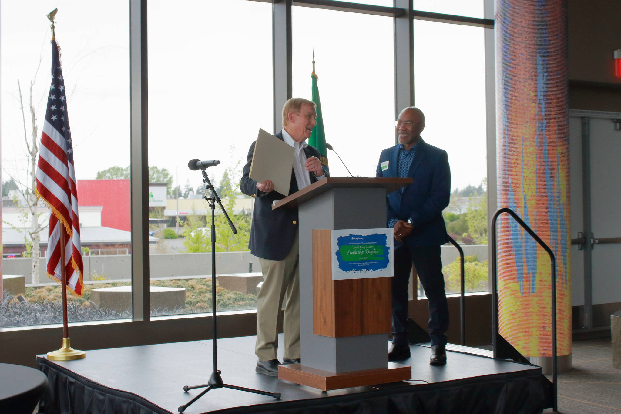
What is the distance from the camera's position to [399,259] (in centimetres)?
363

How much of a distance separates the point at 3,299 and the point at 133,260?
37.6 inches

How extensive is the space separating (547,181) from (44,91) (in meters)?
4.07

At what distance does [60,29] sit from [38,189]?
5.10 ft

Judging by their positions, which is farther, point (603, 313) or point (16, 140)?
point (603, 313)

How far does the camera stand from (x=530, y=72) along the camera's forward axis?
4863 mm

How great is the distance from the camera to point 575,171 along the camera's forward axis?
6.29 meters

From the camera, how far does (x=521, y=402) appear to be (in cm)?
326

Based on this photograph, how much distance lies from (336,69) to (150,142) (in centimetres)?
189

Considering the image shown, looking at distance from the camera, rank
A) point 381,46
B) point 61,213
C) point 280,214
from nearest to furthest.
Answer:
point 280,214 → point 61,213 → point 381,46

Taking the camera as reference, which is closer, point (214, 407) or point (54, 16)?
point (214, 407)

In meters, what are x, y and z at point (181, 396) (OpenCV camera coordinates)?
(-0.62, 0.91, 2.80)

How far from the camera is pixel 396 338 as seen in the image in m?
3.65

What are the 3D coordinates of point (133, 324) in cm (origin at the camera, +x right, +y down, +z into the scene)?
(-138, 92, 454)

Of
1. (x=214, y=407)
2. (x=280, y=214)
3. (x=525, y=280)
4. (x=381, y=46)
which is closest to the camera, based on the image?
(x=214, y=407)

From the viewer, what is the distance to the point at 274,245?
10.4 feet

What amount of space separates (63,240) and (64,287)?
31cm

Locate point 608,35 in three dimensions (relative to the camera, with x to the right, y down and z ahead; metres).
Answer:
(3.14, -1.81, 6.16)

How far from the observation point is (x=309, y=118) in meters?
3.19

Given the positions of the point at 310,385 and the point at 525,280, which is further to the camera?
the point at 525,280

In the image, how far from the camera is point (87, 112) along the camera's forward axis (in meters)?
4.65

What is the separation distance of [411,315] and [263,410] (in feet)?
10.3

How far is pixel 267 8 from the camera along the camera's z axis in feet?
17.3
